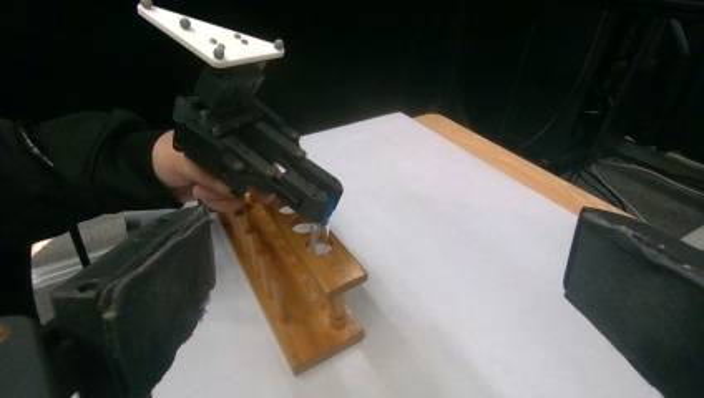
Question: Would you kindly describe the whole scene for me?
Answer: A person in dark sleeves is holding a black gripper device with a white marker plate on top, over a wooden rack with holes. The rack stands on a white surface, and the background is mostly dark. Two dark gripper jaws are visible at the left and right edges of the view.

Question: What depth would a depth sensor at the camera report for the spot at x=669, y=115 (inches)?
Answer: 69.0 inches

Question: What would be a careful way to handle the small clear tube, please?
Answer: Please grip it gently and lift it straight up so that it doesn't crack or catch on the edge of its hole.

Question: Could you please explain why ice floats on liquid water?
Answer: Ice floats because water expands as it freezes, making ice less dense than liquid water.

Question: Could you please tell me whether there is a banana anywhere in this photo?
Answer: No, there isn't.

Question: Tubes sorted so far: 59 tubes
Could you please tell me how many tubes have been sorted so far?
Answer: So far, 59 tubes have been sorted.

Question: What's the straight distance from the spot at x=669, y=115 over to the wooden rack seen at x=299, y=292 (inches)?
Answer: 86.4 inches

